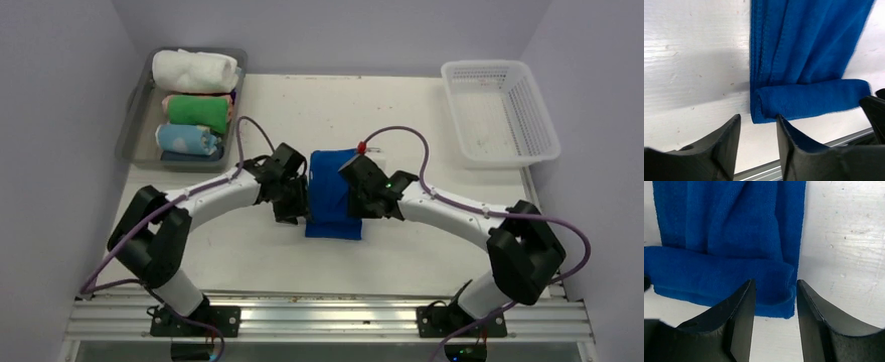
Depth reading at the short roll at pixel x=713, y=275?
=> 18.6cm
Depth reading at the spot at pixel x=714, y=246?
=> 19.8cm
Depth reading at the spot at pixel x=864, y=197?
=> 17.0cm
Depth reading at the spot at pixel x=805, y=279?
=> 21.0cm
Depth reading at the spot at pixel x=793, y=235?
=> 18.0cm
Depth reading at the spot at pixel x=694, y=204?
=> 18.8cm
